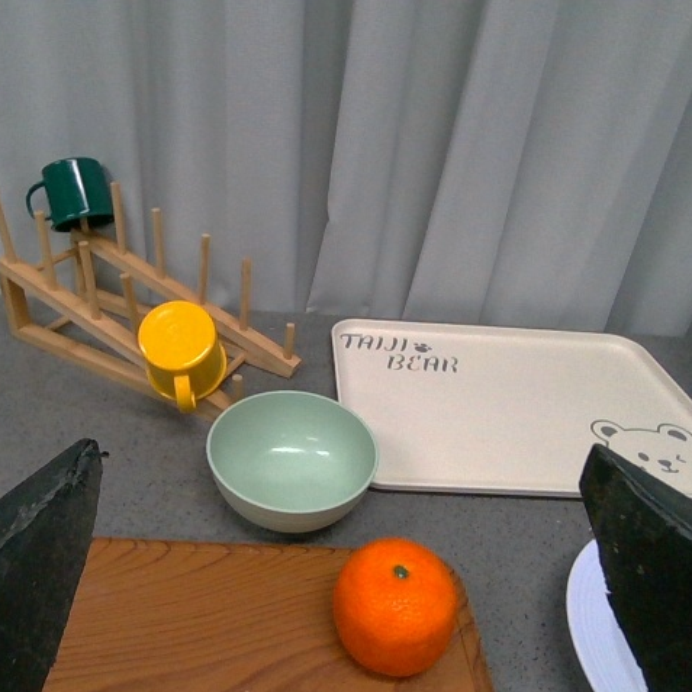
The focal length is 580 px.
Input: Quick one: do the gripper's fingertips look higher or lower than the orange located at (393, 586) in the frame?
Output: The gripper's fingertips are higher in the frame.
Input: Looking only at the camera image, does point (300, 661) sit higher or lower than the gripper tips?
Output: In the camera image, point (300, 661) appears lower than the gripper tips.
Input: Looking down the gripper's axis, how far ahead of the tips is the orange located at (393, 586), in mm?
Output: Around 143 millimetres to go.
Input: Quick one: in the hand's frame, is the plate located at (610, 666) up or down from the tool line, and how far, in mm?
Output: The gripper should go 272 millimetres down.
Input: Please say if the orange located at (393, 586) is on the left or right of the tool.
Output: Right, I think.
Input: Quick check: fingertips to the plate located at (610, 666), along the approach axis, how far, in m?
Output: Roughly 0.13 metres ahead of the tips.
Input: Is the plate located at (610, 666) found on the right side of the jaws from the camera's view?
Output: Yes.
